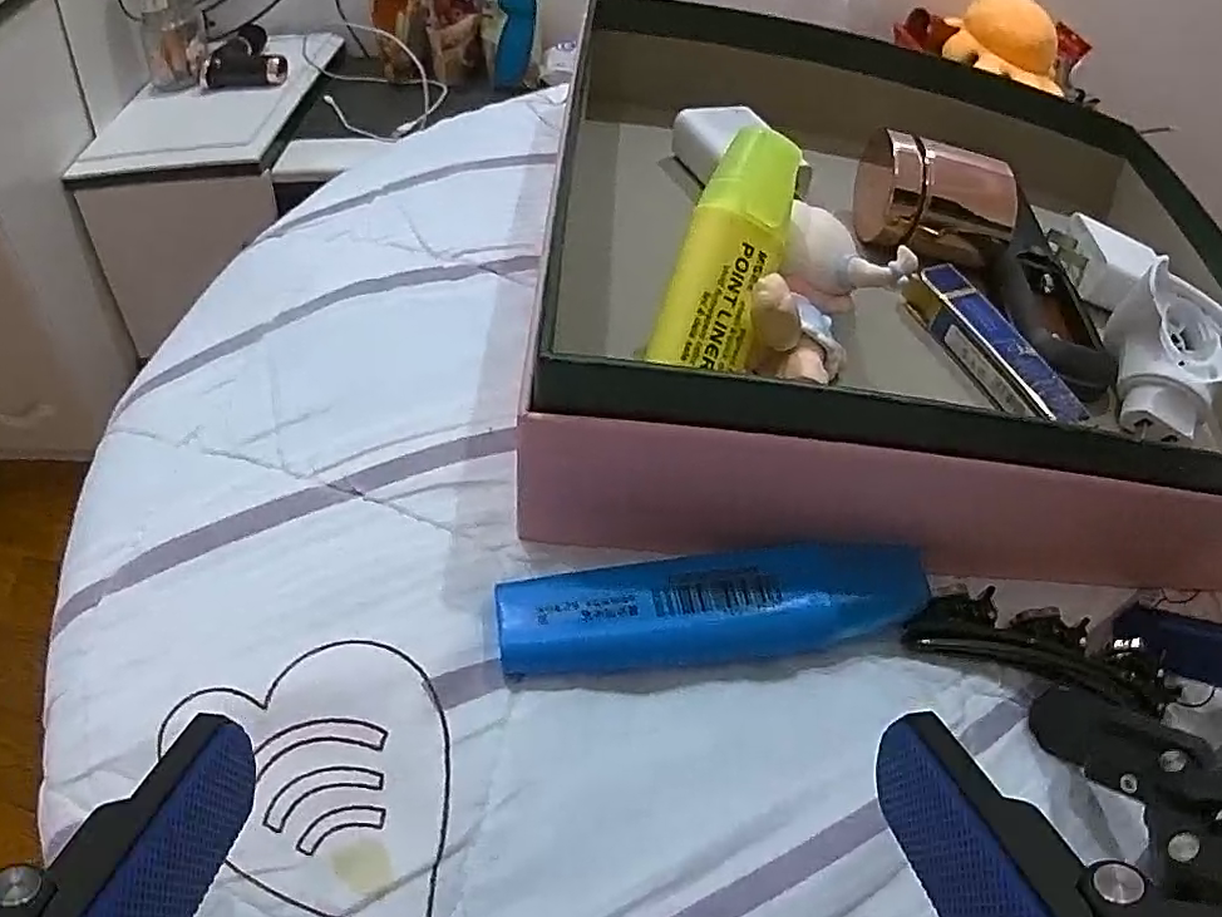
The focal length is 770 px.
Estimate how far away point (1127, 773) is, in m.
0.131
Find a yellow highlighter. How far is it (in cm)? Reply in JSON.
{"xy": [723, 251], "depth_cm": 17.8}
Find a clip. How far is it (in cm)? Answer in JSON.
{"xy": [1005, 646], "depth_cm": 17.0}
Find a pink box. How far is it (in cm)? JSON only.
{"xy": [892, 502], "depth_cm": 16.2}
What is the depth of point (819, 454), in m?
0.153
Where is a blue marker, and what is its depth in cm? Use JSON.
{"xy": [704, 609], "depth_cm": 16.4}
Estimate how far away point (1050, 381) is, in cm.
20.7
